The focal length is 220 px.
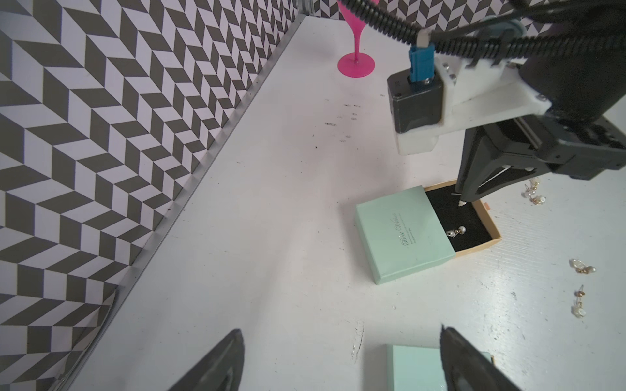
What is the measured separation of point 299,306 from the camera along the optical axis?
0.260m

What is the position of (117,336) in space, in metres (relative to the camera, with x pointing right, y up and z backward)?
(-0.251, -0.149, -0.263)

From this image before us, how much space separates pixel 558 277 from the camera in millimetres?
258

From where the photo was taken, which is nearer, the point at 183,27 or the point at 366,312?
the point at 366,312

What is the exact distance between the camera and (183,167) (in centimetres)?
34.8

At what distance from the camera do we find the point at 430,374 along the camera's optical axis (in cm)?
19.9

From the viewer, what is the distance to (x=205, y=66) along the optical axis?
347mm

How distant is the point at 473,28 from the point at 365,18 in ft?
0.192

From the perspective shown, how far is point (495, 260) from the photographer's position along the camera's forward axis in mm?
270

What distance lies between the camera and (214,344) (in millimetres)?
249

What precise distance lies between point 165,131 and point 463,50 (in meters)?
0.359

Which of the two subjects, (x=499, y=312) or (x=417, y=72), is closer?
(x=417, y=72)

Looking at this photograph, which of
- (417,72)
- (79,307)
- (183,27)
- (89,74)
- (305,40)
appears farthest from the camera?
(305,40)

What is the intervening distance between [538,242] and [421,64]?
0.937 feet

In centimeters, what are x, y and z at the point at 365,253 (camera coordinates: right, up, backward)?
(5.1, -6.0, -28.0)

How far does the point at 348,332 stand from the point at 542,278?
23.8cm

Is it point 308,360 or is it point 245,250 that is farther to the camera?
point 245,250

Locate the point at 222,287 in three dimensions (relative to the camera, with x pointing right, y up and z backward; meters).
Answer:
(-0.129, -0.099, -0.276)

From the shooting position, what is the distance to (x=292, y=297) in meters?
0.265

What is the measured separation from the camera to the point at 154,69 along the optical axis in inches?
11.02

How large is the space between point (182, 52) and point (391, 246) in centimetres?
37.5

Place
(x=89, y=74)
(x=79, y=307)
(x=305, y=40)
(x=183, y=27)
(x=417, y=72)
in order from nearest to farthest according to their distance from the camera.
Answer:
(x=417, y=72)
(x=89, y=74)
(x=79, y=307)
(x=183, y=27)
(x=305, y=40)

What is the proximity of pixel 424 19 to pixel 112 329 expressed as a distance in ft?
2.519
